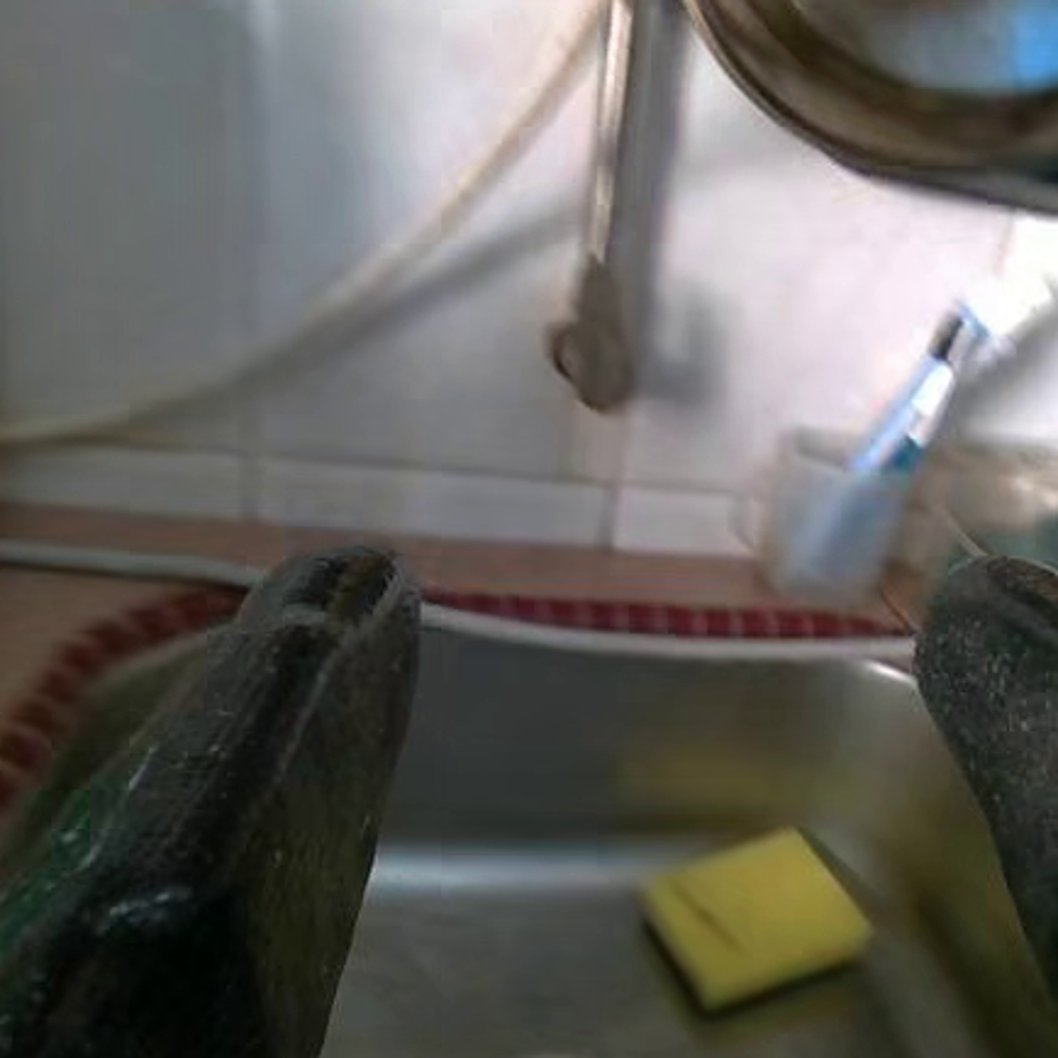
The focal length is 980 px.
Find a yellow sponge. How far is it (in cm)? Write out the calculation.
Location: (756, 917)
Edges: (733, 852), (782, 987)
Size in the image = √((782 - 733)² + (987 - 852)²) = 144 px
Physical size ≈ 6.7 cm
Distance from the camera = focal length × physical size / size in the image = 980 × 6.7 / 144 = 45.6 cm
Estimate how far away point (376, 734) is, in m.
0.088
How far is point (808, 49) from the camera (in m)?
0.412
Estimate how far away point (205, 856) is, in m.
0.058
